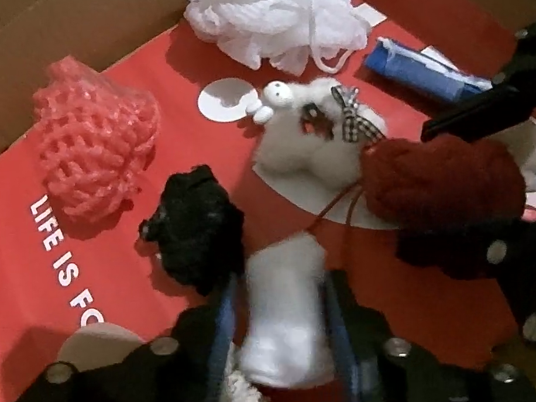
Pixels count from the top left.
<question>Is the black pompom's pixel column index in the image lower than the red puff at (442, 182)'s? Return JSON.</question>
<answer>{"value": "yes"}</answer>
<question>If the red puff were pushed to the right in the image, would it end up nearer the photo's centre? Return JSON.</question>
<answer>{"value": "no"}</answer>
